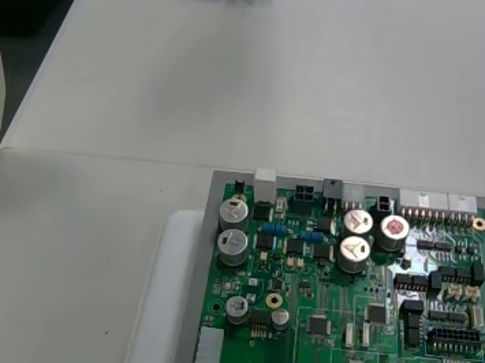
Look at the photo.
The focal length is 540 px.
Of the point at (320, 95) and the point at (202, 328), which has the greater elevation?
The point at (202, 328).
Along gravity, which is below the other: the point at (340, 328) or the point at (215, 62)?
The point at (215, 62).
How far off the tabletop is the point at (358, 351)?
143 mm.
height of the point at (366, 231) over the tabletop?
162 mm.
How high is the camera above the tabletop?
429 mm.
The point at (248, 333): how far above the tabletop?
143 mm.
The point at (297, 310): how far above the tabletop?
144 mm.
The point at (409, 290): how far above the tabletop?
146 mm.
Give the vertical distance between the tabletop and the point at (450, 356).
144 mm.
